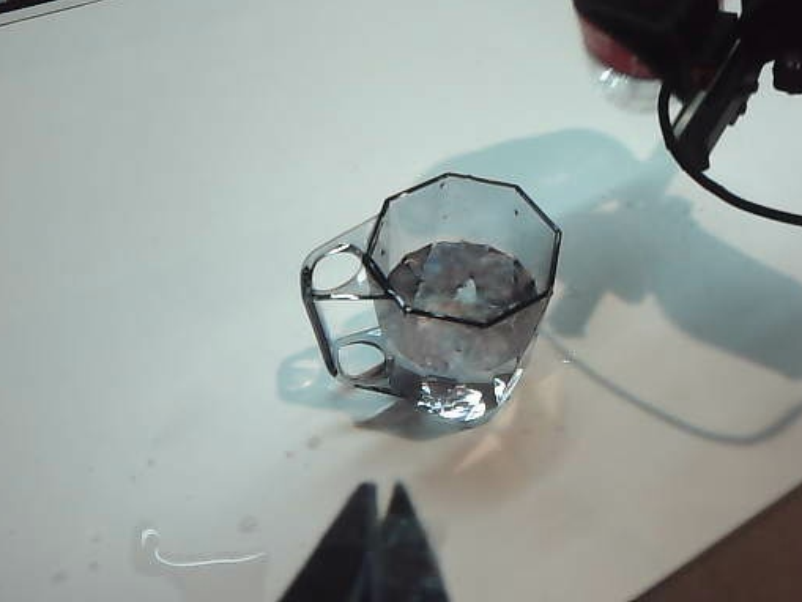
fingertips to the mug at column 432, row 317 (centimetres) ... 18
